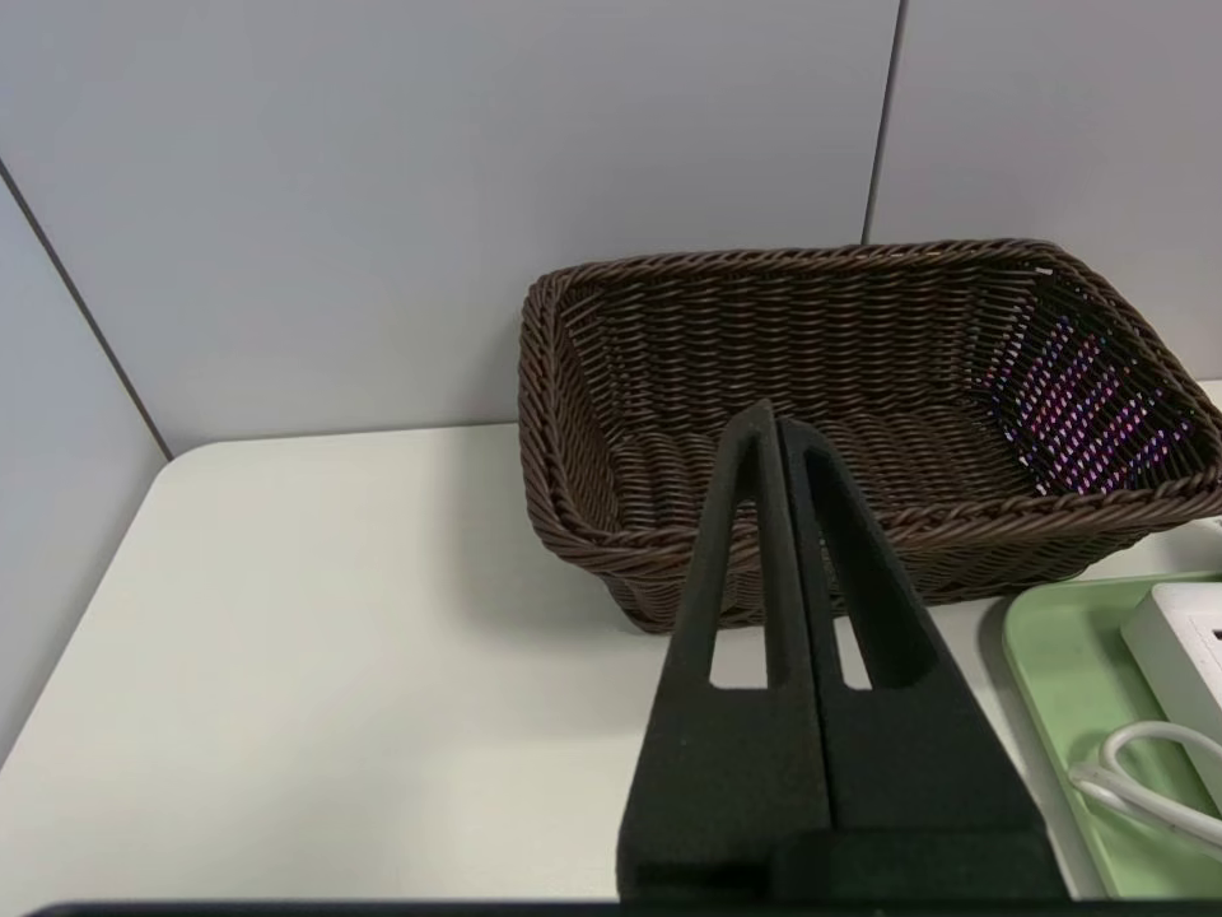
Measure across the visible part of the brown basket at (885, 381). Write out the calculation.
Actual size ≈ 29.9 cm
Edges: (520, 458), (1199, 386)
Apparent size = √((1199 - 520)² + (458 - 386)²) = 683 px
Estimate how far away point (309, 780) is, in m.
0.334
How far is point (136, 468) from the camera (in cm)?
45.3
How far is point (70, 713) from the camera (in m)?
0.354
